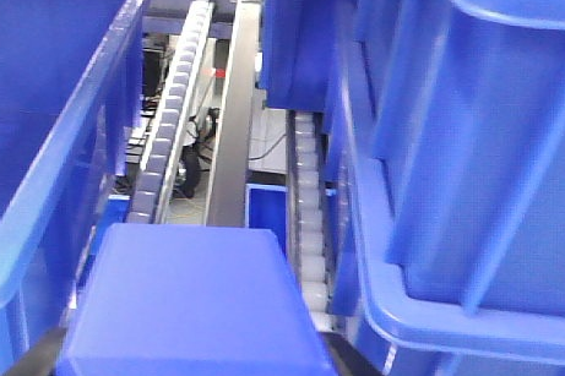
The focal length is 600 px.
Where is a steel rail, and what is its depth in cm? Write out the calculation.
Location: (234, 109)
Opposite edges: (221, 103), (254, 107)
Apparent size = √((254 - 221)² + (107 - 103)²) = 33 px
Real size ≈ 4.2 cm
Distance = focal length × real size / apparent size = 600 × 4.2 / 33 = 76.4 cm
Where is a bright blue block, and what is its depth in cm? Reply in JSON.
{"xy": [194, 343], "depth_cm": 10.0}
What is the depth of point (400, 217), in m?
0.305
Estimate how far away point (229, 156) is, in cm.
67.7
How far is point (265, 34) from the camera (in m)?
0.733
